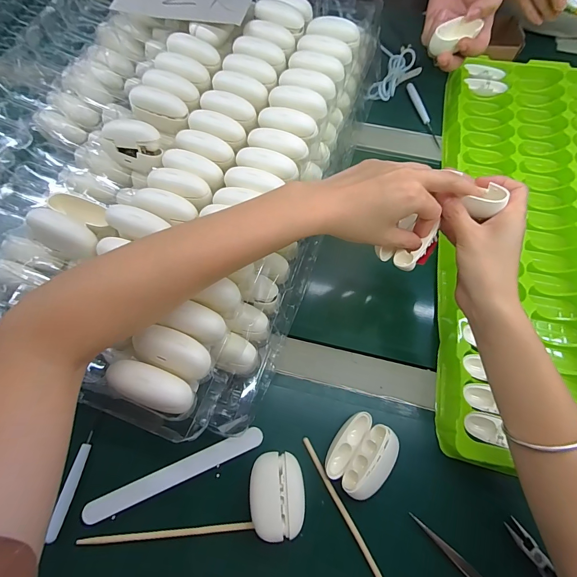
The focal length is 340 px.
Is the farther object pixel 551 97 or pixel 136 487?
pixel 551 97

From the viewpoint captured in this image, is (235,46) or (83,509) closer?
(83,509)

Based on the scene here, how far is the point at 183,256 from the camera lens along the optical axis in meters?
0.226

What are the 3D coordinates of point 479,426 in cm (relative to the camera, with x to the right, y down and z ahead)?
(18.8, 13.6, 33.3)

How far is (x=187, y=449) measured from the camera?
1.091 feet

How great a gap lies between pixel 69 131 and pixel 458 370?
527mm

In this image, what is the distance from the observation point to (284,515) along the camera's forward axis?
29.6 cm

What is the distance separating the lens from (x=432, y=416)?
35.5 cm

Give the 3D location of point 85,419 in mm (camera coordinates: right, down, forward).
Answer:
(-202, 131, 338)

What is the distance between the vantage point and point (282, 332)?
357 millimetres

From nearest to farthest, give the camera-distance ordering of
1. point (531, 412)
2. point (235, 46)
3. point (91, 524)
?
point (531, 412), point (91, 524), point (235, 46)

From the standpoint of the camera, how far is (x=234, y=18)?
42.3cm

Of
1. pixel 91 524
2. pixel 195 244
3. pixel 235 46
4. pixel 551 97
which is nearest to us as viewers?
pixel 195 244

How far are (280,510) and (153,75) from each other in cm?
47.1

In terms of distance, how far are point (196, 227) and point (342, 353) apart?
22.0cm

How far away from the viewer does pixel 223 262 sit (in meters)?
0.238

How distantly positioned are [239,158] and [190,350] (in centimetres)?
20.8

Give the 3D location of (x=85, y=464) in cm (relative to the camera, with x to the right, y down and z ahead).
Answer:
(-19.9, 17.2, 33.2)

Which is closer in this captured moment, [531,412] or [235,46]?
[531,412]

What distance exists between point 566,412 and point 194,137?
41.0cm

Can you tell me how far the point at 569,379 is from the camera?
0.377 metres

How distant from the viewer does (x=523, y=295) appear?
38.8cm

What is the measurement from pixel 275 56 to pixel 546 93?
420mm
